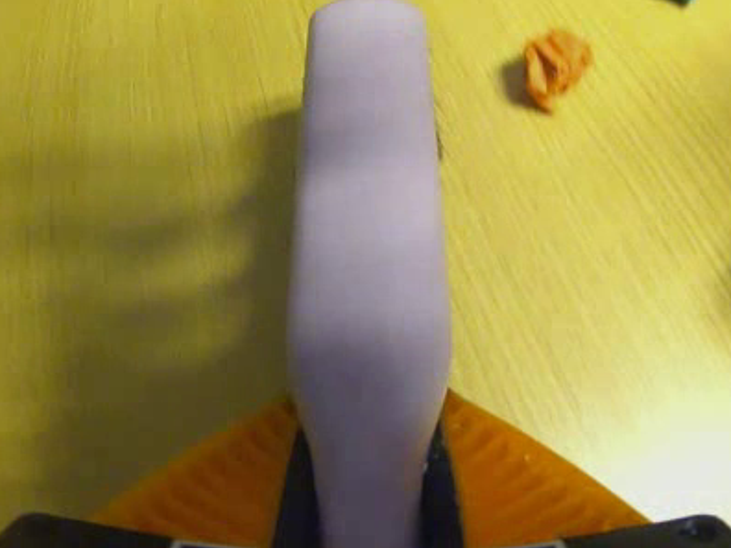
How far from the camera would you say the orange scrap at 556,67 is? A rough figure will do. Answer: Looks like 8 inches.
Work out how far the spot at pixel 534,353 is from the camera's viewpoint. A rough figure will do. Answer: Roughly 7 inches.
How far is the spot at pixel 624,174 from where the picture was taken? A rough figure will do. Answer: The camera is 8 inches from the spot at pixel 624,174.
How distant is the yellow wooden desktop at 24,233 from the orange scrap at 556,67? A rough figure will do. Answer: About 9 inches apart.
Compute the depth of the pale lilac broom at 359,233 in camera coordinates. A rough figure will do. Answer: Approximately 5 inches.
Is the spot at pixel 192,386 nearer to the camera than the spot at pixel 80,128, or the other way round? Answer: The spot at pixel 192,386.
Depth-wise, which is further back, the spot at pixel 408,159 or the yellow wooden desktop at 24,233? Answer: I think the yellow wooden desktop at 24,233.
